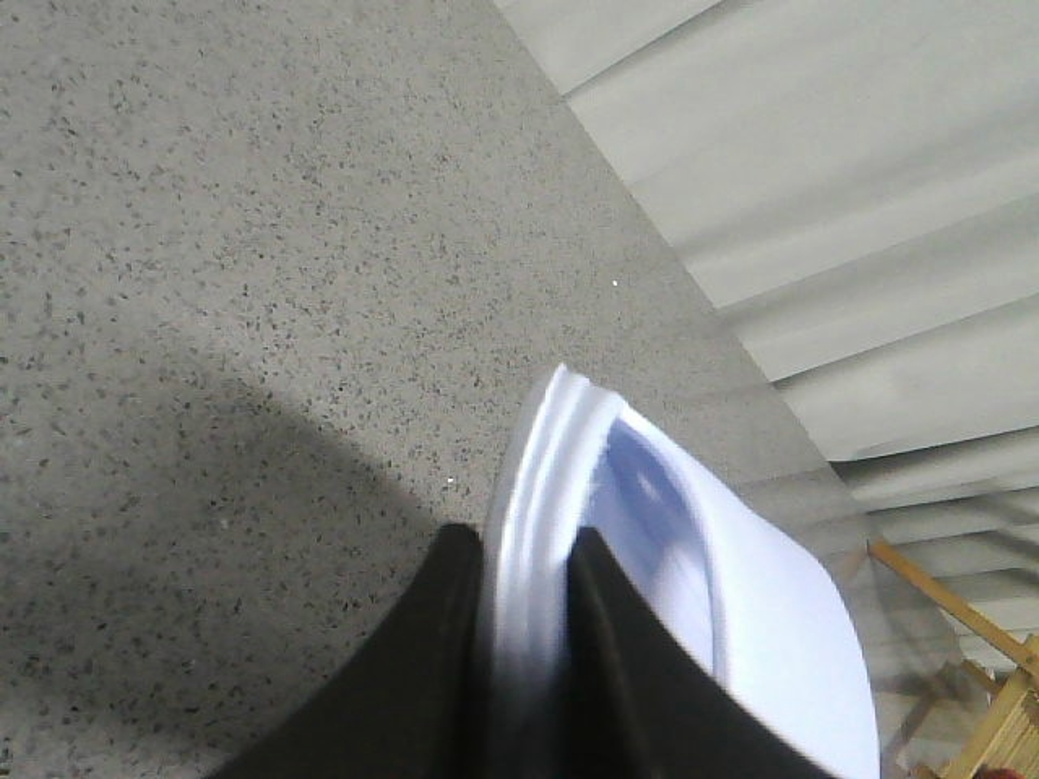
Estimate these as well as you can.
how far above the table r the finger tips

14.3 centimetres

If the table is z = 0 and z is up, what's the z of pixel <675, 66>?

7.6 centimetres

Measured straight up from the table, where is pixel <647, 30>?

7.1 centimetres

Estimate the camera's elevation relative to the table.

21.2 centimetres

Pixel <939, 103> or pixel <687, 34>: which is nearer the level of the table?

pixel <687, 34>

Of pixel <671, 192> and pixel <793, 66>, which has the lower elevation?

pixel <671, 192>

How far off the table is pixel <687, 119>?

6.5 centimetres

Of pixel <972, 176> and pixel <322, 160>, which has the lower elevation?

pixel <322, 160>

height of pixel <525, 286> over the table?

0.0 centimetres

